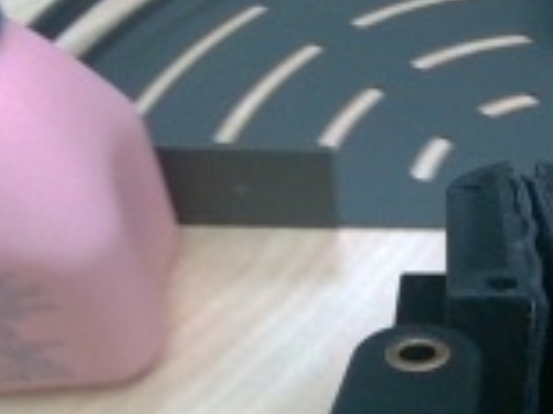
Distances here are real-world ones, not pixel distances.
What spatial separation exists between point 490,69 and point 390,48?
4.7cm

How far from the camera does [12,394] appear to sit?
0.262 meters

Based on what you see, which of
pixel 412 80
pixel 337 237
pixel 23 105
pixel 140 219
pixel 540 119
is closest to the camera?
pixel 23 105

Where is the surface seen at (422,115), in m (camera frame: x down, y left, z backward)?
(-0.038, -0.061, -0.316)

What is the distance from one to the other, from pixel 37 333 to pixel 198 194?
76mm

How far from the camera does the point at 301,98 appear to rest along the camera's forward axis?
13.10 inches

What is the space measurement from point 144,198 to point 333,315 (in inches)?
2.84

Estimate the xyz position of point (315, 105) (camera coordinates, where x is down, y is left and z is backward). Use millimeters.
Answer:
(-43, -18, -328)

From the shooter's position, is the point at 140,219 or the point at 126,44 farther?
the point at 126,44

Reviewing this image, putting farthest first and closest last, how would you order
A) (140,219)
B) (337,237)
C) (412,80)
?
(412,80)
(337,237)
(140,219)

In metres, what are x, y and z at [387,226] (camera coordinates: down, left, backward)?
(0.007, -0.041, -0.283)

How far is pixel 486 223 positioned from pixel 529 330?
0.060ft

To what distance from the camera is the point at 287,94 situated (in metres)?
0.335

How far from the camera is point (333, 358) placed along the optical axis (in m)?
0.252

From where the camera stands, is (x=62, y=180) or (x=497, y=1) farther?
(x=497, y=1)

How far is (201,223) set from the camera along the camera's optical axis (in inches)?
11.59

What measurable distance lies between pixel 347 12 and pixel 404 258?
14.5 cm

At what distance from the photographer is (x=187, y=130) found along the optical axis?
0.328 metres

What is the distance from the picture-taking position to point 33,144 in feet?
0.633

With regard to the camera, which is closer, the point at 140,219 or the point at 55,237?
the point at 55,237

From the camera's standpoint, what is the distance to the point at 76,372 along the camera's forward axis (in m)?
0.243

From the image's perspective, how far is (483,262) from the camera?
0.269ft

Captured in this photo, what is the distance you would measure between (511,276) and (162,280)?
0.611 ft
